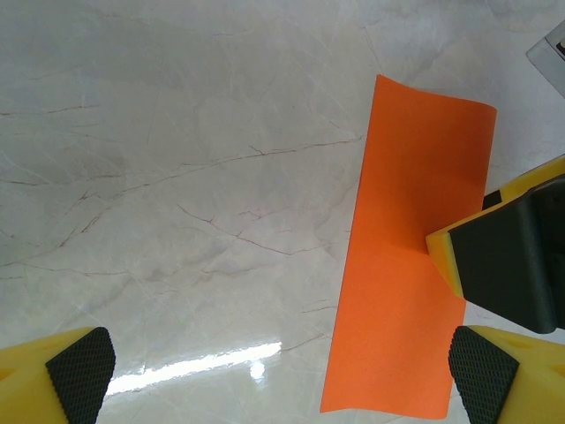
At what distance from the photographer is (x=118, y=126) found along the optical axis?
0.432ft

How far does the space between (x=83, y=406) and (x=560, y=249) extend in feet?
0.57

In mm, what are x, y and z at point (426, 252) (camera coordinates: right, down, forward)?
(93, 24, 214)

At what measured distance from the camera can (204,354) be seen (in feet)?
0.51

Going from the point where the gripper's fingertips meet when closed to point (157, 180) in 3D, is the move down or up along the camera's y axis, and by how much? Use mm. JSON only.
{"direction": "up", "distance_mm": 48}

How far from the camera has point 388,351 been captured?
0.685 ft

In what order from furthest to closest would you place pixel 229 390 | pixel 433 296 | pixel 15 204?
pixel 433 296 > pixel 229 390 > pixel 15 204

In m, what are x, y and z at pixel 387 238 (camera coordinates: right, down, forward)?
(0.064, 0.014, 0.202)

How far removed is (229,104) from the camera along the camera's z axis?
0.15 m

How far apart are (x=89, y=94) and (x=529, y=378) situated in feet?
0.50

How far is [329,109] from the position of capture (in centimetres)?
17.8

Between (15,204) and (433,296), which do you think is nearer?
(15,204)

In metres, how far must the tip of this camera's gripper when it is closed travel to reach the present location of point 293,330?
0.09

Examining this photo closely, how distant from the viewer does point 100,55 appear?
12.7 centimetres

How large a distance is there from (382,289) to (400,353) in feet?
0.15

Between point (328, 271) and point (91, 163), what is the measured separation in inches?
4.85

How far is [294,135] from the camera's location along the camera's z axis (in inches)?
6.67

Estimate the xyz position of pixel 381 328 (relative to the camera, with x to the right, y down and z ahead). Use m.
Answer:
(0.062, 0.068, 0.205)

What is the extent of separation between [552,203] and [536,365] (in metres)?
0.10

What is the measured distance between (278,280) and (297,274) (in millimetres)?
11

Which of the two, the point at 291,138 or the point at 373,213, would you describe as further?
the point at 373,213

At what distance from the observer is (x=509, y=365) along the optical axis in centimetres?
7.0

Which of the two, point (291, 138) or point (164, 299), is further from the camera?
point (291, 138)

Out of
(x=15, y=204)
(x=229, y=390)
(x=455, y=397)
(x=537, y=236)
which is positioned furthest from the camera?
(x=455, y=397)

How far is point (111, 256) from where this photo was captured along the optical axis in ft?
0.44

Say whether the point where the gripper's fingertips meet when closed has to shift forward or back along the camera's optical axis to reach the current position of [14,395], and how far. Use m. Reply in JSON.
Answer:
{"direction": "back", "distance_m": 0.032}

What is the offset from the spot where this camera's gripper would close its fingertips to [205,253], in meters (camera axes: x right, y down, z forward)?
(-0.033, -0.017, 0.060)
